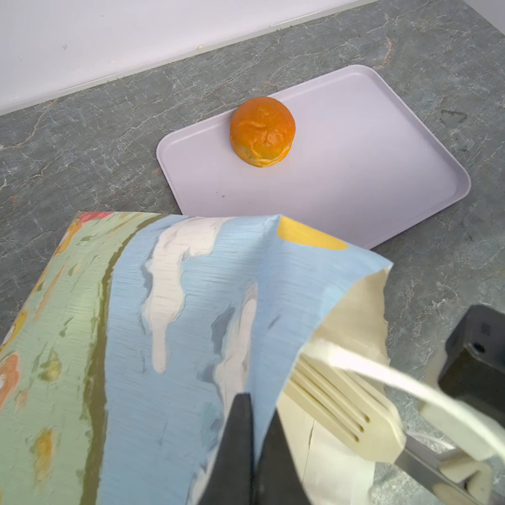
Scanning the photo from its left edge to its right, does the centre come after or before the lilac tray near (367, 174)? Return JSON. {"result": "before"}
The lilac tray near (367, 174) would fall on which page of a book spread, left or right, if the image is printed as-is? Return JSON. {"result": "right"}
